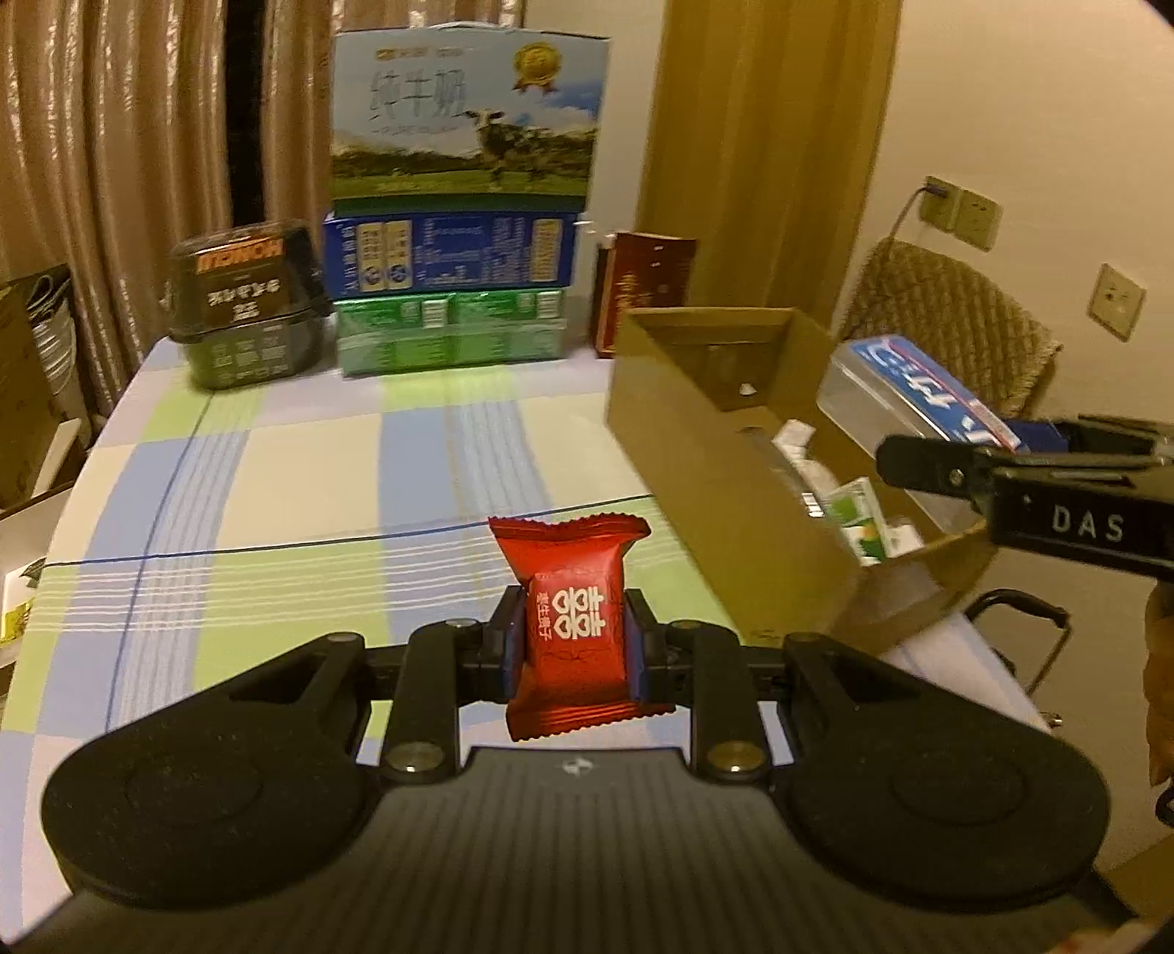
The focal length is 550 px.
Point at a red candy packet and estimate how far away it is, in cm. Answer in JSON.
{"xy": [569, 568], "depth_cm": 14.4}
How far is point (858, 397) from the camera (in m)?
0.185
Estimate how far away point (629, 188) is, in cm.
80.7
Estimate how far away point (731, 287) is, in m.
0.935
